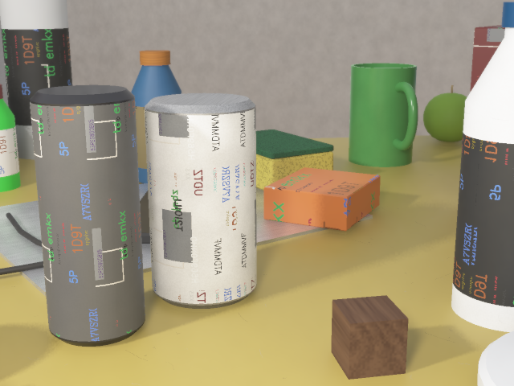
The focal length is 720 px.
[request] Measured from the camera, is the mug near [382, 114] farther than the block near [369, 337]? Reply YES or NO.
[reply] YES
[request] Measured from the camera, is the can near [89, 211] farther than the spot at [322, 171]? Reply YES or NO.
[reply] NO
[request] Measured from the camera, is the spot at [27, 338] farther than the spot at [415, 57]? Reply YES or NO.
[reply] NO
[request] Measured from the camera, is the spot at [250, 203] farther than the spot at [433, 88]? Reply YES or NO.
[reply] NO
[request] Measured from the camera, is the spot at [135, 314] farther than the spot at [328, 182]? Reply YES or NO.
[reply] NO
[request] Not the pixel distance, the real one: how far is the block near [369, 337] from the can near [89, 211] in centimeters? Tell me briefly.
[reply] Roughly 15.1 centimeters in a straight line.
